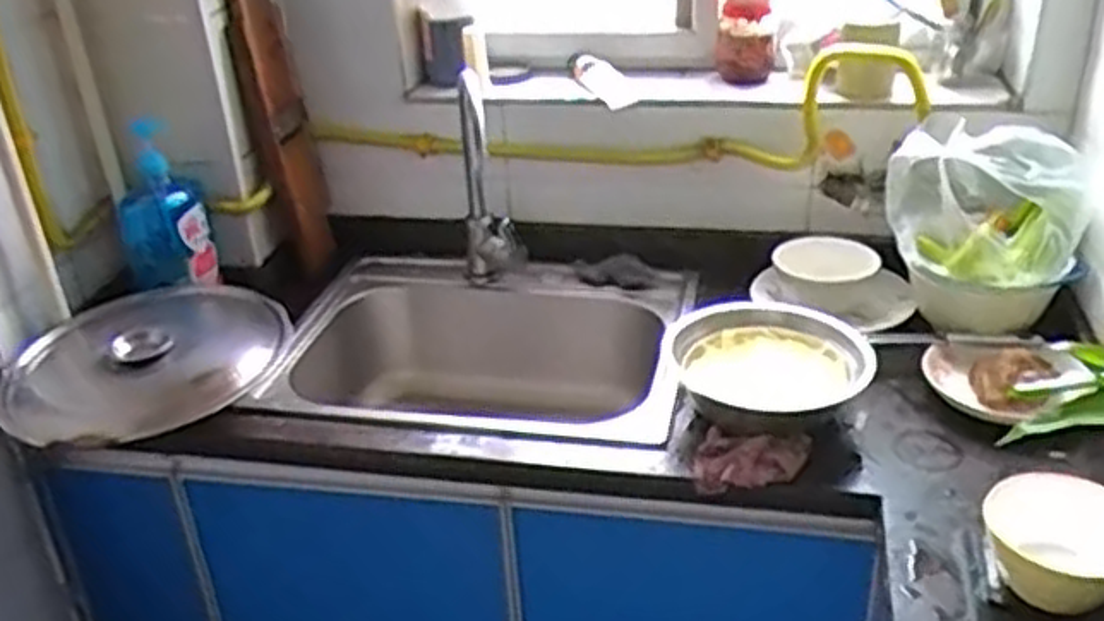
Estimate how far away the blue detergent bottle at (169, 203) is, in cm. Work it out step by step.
Opposite edges: (139, 117), (179, 284)
Actual size ≈ 21.9 cm
Size in pixels = √((179 - 139)² + (284 - 117)²) = 172 px
Focal length ≈ 1020 px
Depth = focal length × actual size / size in pixels = 1020 × 21.9 / 172 = 129.9 cm
